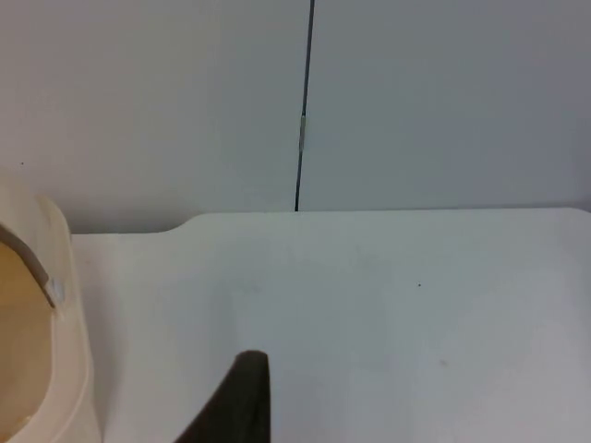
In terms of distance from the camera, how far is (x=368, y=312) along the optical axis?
591mm

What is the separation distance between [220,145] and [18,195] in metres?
0.237

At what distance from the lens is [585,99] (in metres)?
0.585

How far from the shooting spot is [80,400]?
1.234 feet

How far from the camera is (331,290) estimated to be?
0.607 meters

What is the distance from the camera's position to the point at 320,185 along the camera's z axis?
65.2 cm

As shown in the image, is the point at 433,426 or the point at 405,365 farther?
the point at 405,365

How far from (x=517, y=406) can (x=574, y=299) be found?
0.157 metres

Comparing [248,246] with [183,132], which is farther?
[248,246]

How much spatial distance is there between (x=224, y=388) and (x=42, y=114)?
53.1 centimetres

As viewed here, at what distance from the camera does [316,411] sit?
0.517 meters

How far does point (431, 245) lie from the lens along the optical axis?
2.156 ft

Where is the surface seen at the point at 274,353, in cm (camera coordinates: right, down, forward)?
(-1.9, 11.4, 55.3)

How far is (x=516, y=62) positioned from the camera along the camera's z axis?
543 millimetres

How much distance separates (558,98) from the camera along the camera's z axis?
1.907ft

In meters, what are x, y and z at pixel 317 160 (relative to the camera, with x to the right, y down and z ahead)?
(0.025, -0.086, 0.621)

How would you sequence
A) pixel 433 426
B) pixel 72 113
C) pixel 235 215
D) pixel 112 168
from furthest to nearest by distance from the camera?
1. pixel 235 215
2. pixel 112 168
3. pixel 72 113
4. pixel 433 426

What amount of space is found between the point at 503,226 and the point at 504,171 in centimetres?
6.9

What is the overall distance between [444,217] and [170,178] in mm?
330

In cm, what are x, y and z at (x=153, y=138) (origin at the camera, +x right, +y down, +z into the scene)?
(-14.5, -10.2, 58.2)

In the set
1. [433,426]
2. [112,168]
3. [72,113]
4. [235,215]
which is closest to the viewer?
[433,426]

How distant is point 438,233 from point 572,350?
0.621ft

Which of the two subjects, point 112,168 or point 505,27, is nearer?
point 505,27
